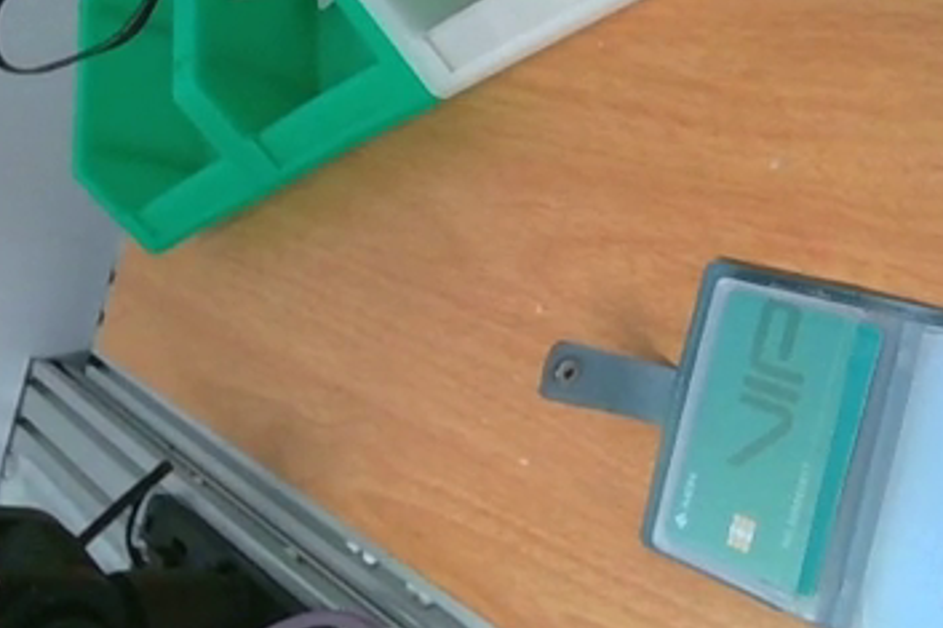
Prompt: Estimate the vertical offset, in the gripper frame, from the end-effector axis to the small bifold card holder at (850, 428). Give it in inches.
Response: Shift 4.8 in down.

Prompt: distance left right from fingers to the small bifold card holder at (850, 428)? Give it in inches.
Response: Best guess: 4.5 in to the right.

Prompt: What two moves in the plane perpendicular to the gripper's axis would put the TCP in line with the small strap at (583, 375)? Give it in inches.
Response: You'd move 1.5 in to the right and 5.4 in down.

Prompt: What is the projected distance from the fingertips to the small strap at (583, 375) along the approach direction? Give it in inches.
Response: Approx. 9.3 in.

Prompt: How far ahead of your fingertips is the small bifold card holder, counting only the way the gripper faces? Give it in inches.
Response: 7.4 in.

